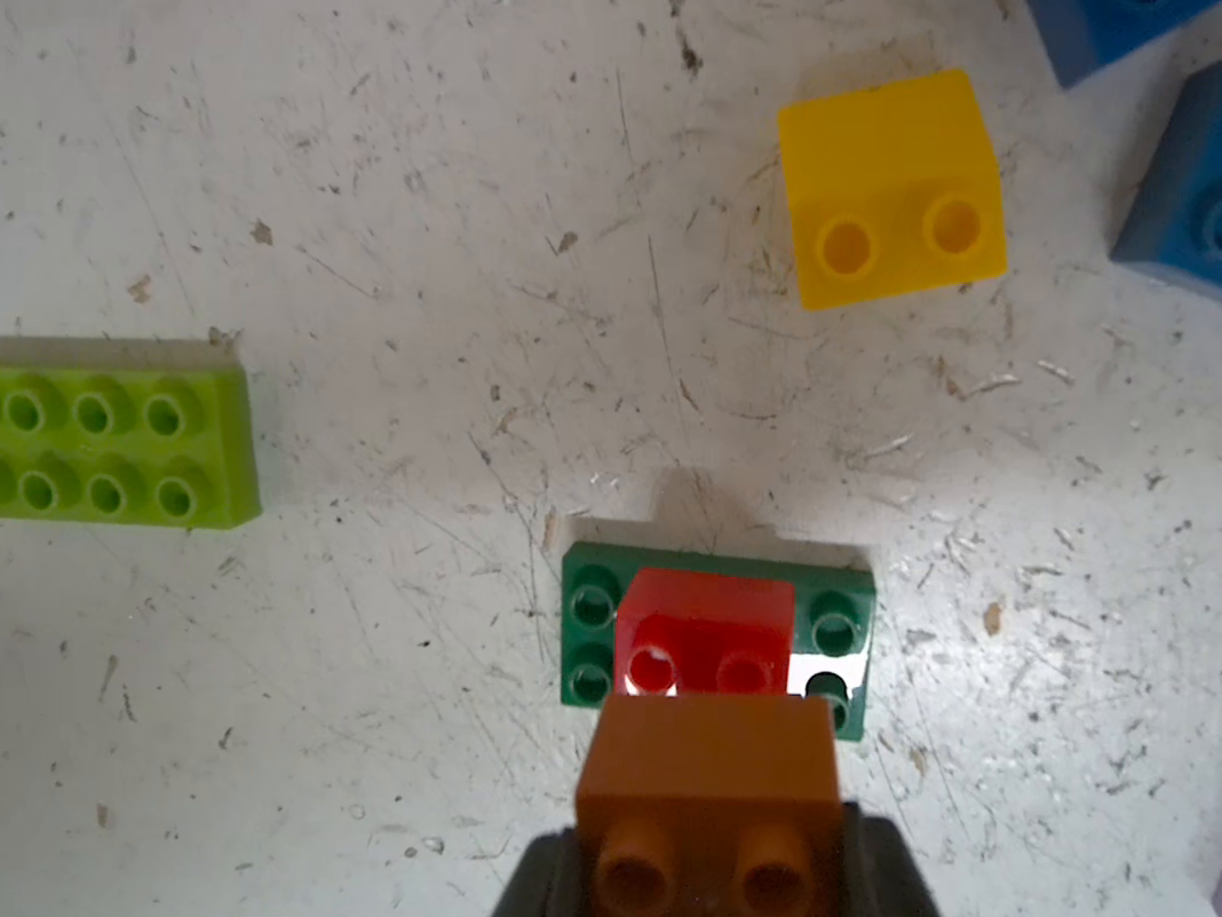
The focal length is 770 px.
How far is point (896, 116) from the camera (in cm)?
12.6
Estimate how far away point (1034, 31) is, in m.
0.14
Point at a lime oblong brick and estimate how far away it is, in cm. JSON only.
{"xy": [100, 442], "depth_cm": 16.5}
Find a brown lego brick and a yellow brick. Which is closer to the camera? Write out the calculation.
Brown lego brick: pixel (708, 783), depth: about 8.7 cm
Yellow brick: pixel (894, 186), depth: about 12.0 cm
Comparison: 8.7 < 12.0
Answer: brown lego brick
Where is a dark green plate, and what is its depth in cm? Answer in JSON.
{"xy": [589, 627], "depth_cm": 15.8}
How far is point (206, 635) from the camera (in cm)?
18.1
